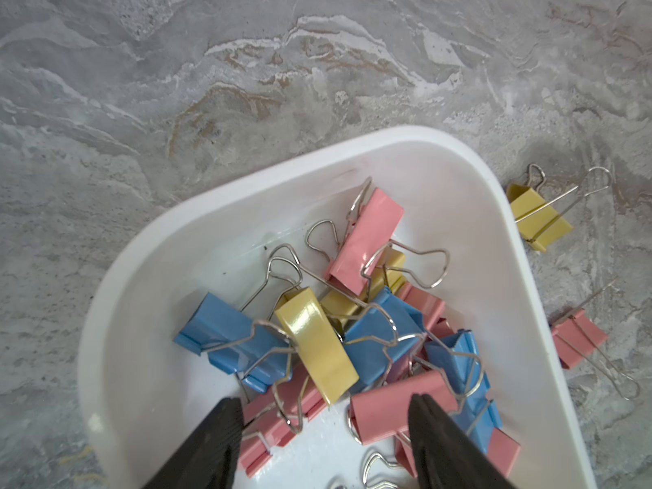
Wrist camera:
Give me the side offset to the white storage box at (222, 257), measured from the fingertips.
5cm left or so.
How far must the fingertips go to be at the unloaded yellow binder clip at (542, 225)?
20cm in a straight line.
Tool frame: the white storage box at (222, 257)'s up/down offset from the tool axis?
Moving 2cm up aligns it.
